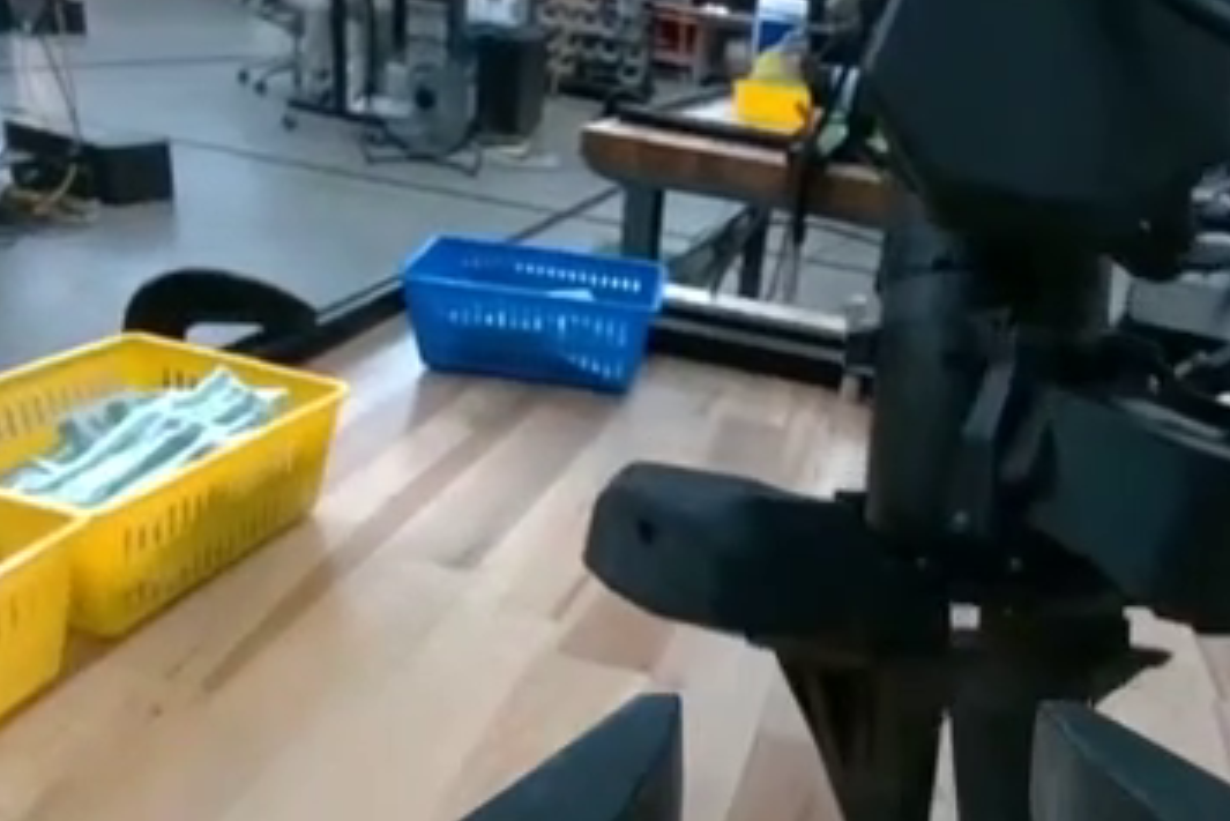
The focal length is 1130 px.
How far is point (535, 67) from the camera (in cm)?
455.6
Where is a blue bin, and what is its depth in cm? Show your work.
Location: (531, 316)
Opposite edges: (406, 299), (650, 328)
Size in pixels = √((650 - 406)² + (328 - 299)²) = 246 px
True size ≈ 14.3 cm
Depth = focal length · true size / size in pixels = 1130 · 14.3 / 246 = 65.7 cm
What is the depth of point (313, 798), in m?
0.341
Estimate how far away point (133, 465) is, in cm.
43.3
